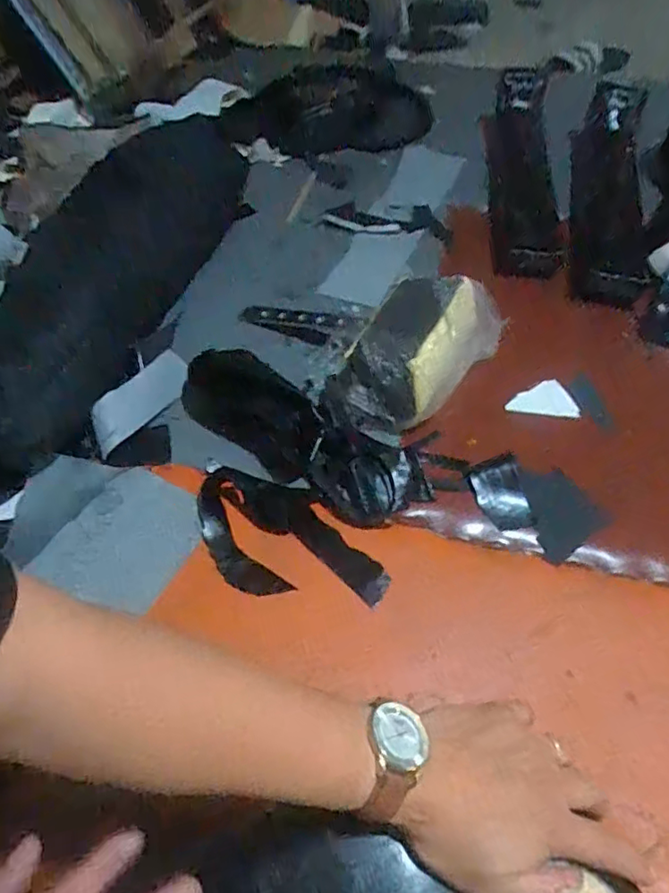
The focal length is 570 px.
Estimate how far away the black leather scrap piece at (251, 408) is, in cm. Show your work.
Opposite edges: (190, 362), (314, 455)
Actual span ≈ 18.8 cm
Apparent span = √((314 − 190)² + (455 − 362)²) = 155 px
Distance = focal length × actual span ÷ apparent span = 570 × 18.8 ÷ 155 = 69.1 cm
